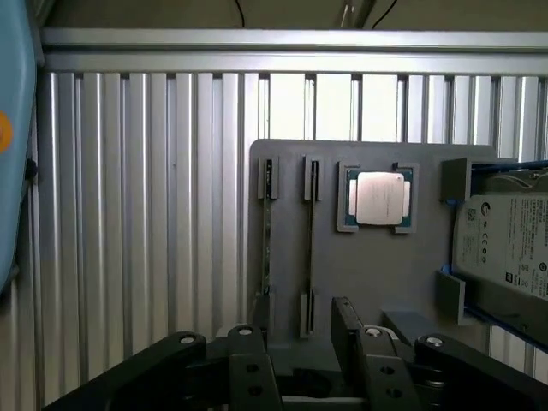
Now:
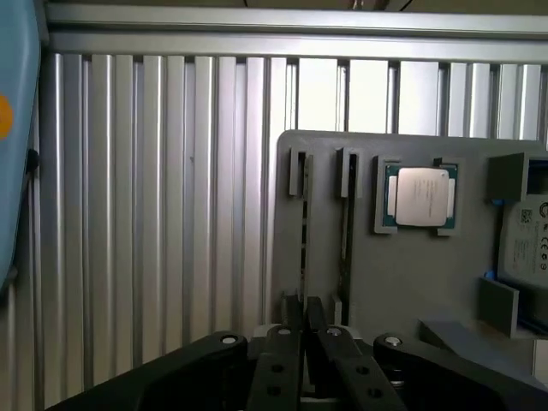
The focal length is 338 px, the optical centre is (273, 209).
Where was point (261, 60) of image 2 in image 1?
[236, 75]
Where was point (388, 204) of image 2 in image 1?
[349, 205]
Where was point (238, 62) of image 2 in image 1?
[215, 78]
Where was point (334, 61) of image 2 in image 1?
[302, 75]
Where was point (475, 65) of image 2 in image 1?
[431, 77]
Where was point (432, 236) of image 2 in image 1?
[392, 234]
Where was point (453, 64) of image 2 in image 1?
[411, 76]
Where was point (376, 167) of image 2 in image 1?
[338, 172]
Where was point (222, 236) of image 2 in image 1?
[202, 235]
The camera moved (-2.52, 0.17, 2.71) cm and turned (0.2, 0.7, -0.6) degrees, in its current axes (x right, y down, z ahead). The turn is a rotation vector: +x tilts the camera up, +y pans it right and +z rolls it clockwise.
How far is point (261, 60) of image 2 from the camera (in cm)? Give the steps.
Match in image 1: (236, 75)
Lens distortion: small
Without the rotation = (236, 75) rotated by (-0.2, -0.7, 0.6) degrees = (233, 76)
Parallax in x = 233 - 261 = -28 px
Pixels from centre = 233 - 273 = -40 px
Depth = (focal length * move right - pixels from centre * move ahead) / parallax = (338 * (-2.52) - (-40) * 2.71) / (-28) = (-851.76 - (-108.4)) / (-28) = -743.36 / (-28) = 26.5 cm
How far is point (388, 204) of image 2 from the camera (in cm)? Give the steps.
Match in image 1: (349, 205)
Lens distortion: small
Without the rotation = (349, 205) rotated by (-0.2, -0.7, 0.6) degrees = (345, 207)
Parallax in x = 345 - 388 = -43 px
Pixels from centre = 345 - 273 = 72 px
Depth = (focal length * move right - pixels from centre * move ahead) / parallax = (338 * (-2.52) - 72 * 2.71) / (-43) = (-851.76 - 195.12) / (-43) = -1046.88 / (-43) = 24.3 cm
